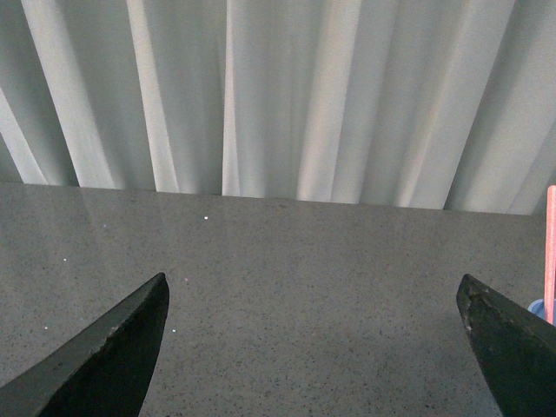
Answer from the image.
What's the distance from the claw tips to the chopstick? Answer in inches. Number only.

13.8

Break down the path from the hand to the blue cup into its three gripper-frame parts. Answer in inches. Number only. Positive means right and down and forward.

+9.8, +7.1, +6.9

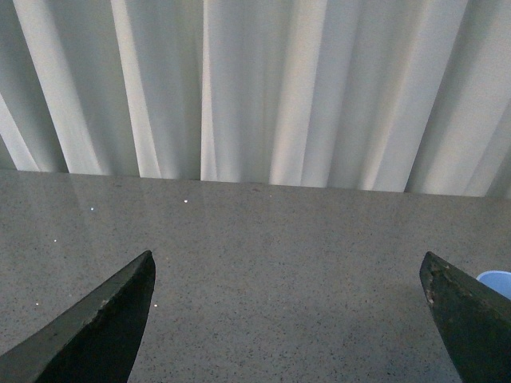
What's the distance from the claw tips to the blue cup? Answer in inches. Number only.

14.0

